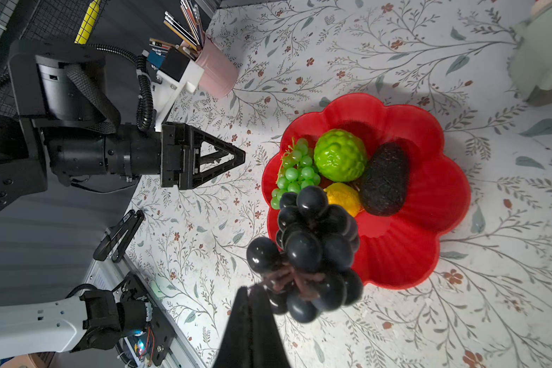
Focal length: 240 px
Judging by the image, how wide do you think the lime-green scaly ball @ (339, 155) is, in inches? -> Something like 2.8 in.
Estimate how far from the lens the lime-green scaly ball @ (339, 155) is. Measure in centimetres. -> Somewhere near 31.2 cm.
